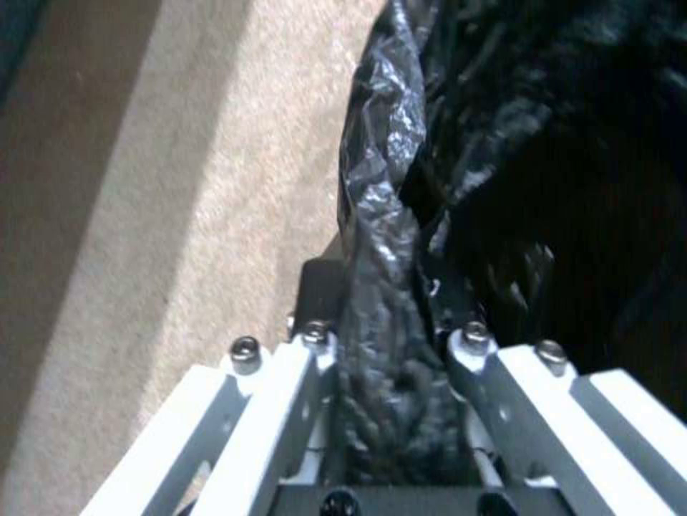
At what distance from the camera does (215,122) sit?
459mm

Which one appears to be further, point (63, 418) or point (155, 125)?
point (155, 125)

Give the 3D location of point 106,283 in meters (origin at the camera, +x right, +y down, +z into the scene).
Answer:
(-0.291, 0.023, 0.432)

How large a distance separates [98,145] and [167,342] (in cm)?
25.2

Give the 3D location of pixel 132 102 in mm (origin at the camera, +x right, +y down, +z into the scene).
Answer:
(-295, -165, 491)

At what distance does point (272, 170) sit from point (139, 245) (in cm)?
18.1

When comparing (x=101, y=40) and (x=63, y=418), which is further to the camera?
(x=101, y=40)

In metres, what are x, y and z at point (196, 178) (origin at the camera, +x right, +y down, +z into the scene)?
(-0.184, -0.076, 0.444)

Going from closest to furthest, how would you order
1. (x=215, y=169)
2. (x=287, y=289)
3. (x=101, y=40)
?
(x=287, y=289) < (x=215, y=169) < (x=101, y=40)

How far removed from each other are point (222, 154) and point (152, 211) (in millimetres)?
104

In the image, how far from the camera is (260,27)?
0.485m

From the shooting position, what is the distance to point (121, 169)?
468 millimetres

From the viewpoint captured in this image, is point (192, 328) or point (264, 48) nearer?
point (192, 328)

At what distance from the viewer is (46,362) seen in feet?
1.381

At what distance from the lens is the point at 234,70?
1.556ft

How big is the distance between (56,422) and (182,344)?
16.5 centimetres

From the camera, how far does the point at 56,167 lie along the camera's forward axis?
1.602ft

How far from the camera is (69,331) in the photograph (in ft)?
1.396

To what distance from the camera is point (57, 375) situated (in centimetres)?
41.5

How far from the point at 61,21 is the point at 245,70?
34.7cm

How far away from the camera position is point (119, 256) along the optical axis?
0.438 metres

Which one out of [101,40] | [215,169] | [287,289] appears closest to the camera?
[287,289]

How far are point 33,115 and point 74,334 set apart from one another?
283mm
